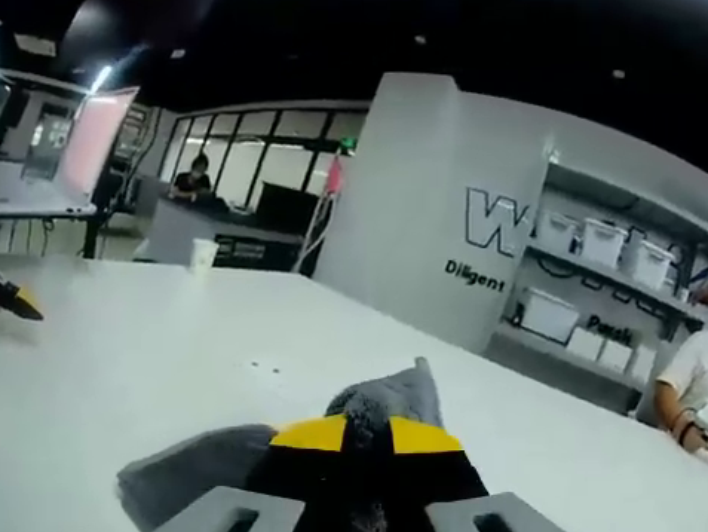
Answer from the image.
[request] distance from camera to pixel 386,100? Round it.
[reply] 282 cm
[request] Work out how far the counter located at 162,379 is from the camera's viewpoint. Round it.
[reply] 31 cm
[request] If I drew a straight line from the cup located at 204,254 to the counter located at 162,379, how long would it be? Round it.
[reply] 49 cm
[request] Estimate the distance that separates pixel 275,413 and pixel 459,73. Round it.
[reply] 314 cm
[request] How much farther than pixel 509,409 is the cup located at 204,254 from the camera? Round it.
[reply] 21 cm
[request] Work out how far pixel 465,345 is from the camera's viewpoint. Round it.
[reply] 246 cm
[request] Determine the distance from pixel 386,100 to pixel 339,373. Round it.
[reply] 297 cm
